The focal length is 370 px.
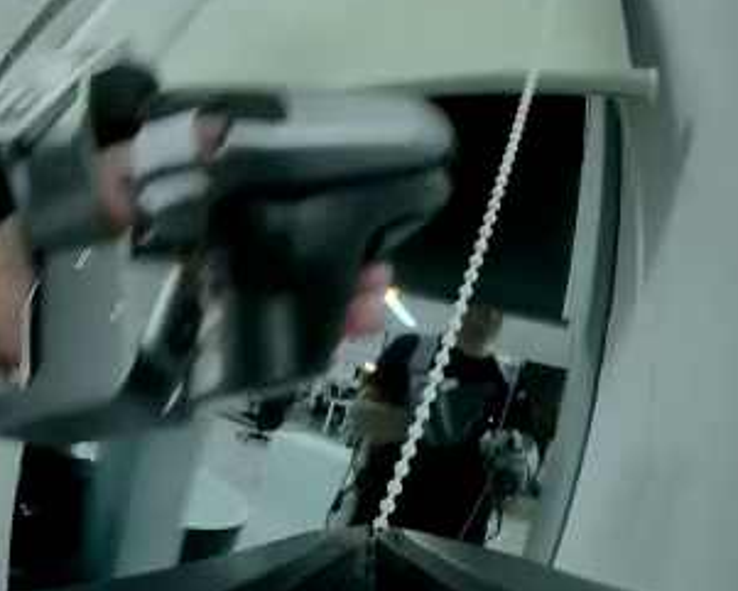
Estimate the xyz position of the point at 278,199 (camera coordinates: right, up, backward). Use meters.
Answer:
(-0.031, 0.033, -0.124)

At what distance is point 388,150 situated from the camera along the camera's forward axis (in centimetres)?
11.9

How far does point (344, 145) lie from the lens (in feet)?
0.380

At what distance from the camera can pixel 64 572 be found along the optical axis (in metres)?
0.611

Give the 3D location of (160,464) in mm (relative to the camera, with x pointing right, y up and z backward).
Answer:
(-463, -358, -695)

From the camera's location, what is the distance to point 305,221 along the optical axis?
0.416 ft

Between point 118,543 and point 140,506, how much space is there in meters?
0.099

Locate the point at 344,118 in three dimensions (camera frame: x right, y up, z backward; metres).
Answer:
(-0.008, 0.059, -0.119)

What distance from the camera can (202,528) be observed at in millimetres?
1086

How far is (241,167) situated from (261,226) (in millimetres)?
21

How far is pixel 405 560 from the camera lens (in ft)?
0.252

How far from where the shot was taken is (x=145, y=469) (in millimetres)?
663

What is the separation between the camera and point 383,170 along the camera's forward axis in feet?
0.402

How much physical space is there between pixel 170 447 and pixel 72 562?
0.438 metres

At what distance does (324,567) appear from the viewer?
7.4cm
